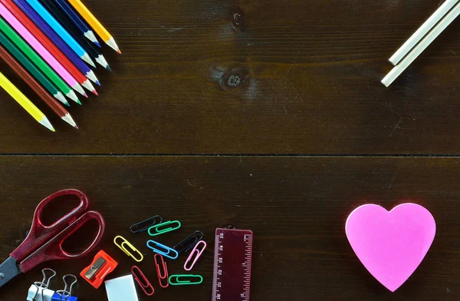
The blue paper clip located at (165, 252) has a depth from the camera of 48.7 cm.
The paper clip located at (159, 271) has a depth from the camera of 48.6 cm.
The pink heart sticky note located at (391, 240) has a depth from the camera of 47.5 cm.
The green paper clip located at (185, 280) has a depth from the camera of 48.7 cm.
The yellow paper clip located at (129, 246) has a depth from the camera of 48.6 cm.
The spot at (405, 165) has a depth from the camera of 48.0 cm.
